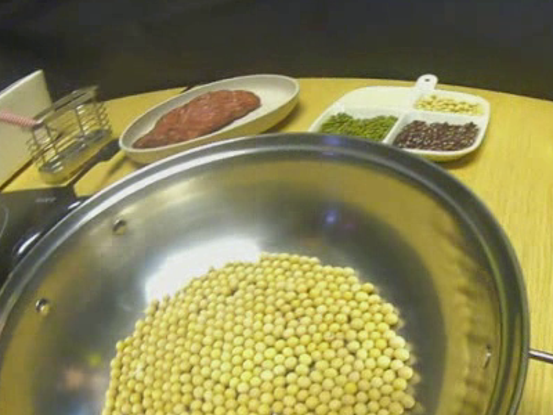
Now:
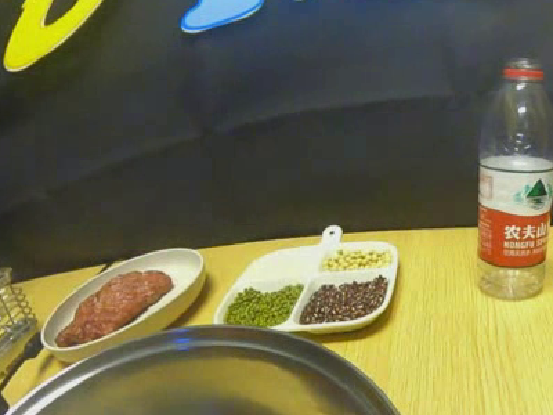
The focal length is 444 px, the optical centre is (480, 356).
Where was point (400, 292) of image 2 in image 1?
[488, 139]
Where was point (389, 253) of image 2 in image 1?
[481, 106]
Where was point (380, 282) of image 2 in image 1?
[471, 128]
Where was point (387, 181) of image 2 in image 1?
[493, 49]
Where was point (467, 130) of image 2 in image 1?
out of view
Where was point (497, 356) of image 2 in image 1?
out of view
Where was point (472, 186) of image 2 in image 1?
out of view
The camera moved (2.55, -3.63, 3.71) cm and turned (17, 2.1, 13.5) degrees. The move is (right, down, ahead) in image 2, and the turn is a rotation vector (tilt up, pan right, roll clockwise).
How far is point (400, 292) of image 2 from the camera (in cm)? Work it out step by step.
Match in image 1: (488, 139)
Lens distortion: too large to triangulate
Depth by eye ≈ 39.7 cm
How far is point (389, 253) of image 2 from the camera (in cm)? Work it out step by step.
Match in image 1: (481, 106)
Lens distortion: too large to triangulate
Depth by eye ≈ 43.3 cm
